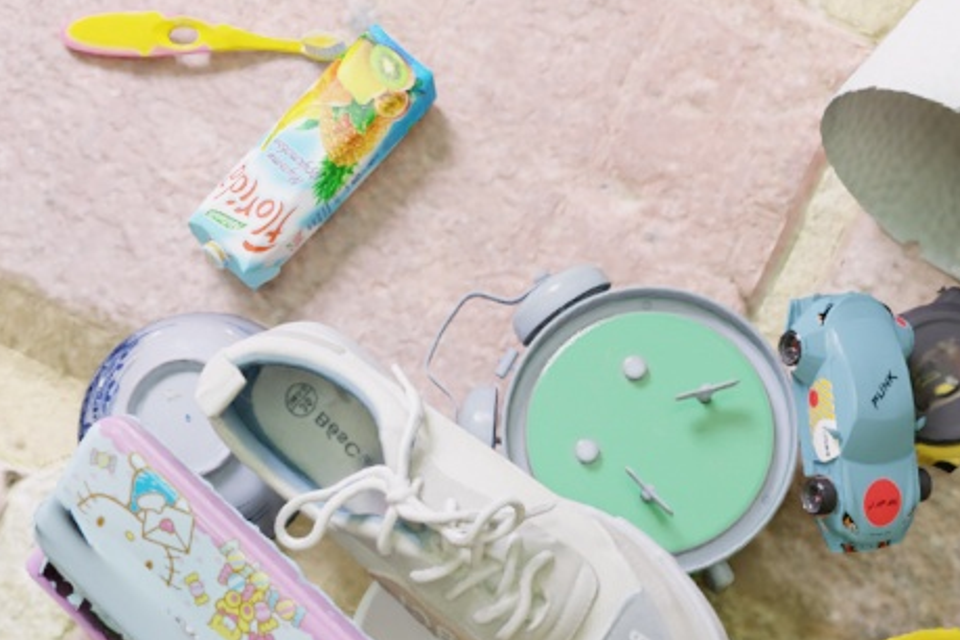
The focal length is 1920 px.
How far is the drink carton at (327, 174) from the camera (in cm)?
85.4
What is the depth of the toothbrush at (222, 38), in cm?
87.7
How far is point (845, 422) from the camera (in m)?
0.765
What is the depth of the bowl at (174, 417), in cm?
83.8
